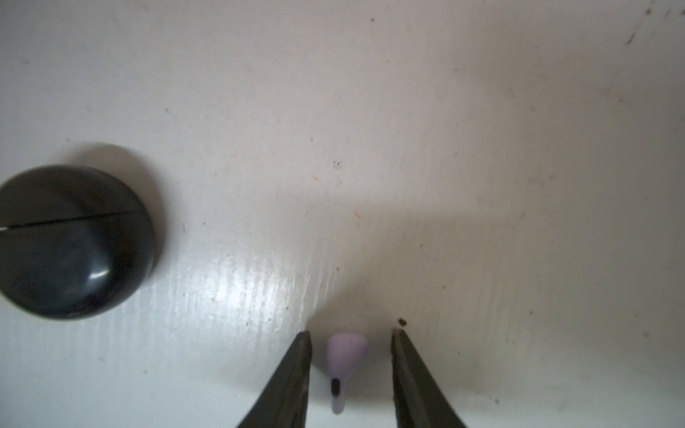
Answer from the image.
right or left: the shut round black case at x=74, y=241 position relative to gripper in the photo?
left

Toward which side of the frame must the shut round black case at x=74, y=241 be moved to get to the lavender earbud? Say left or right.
right

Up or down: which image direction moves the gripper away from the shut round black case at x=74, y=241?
down

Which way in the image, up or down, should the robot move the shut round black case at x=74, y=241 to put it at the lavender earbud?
down

